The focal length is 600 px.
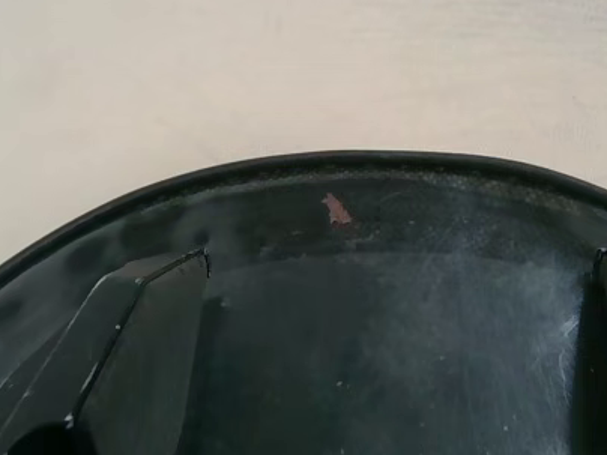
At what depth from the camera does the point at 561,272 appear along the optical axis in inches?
3.98

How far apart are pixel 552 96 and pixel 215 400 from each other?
103 mm

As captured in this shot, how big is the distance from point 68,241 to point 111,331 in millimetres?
59

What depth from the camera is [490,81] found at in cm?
14.4

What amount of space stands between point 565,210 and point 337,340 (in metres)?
0.049

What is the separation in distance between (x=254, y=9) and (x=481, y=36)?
0.064 m

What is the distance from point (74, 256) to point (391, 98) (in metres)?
0.080

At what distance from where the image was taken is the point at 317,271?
109mm

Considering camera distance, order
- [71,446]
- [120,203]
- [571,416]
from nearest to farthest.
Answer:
[71,446], [571,416], [120,203]

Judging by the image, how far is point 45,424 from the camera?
2.35 inches

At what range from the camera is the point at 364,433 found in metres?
0.094

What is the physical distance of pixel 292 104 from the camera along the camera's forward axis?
148 millimetres

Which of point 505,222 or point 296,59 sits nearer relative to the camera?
point 505,222

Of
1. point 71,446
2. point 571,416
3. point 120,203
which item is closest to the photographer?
point 71,446

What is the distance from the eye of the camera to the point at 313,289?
0.353 ft

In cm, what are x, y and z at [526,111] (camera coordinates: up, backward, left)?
(2.8, -13.7, -5.3)

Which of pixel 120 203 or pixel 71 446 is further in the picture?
pixel 120 203

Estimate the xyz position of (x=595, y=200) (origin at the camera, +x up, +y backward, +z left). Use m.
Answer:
(0.005, -0.107, -0.055)

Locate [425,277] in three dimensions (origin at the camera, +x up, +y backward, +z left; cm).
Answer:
(-0.9, -10.5, -2.2)

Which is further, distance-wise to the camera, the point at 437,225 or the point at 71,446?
the point at 437,225

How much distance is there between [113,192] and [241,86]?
4.2 centimetres

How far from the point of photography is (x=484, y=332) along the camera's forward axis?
98 mm

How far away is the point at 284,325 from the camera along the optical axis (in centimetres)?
10.6
